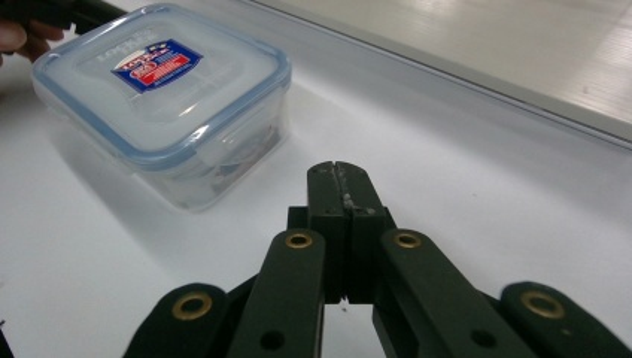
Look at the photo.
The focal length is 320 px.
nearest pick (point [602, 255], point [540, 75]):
point [602, 255]
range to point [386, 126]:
8 inches
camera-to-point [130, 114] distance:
6 inches
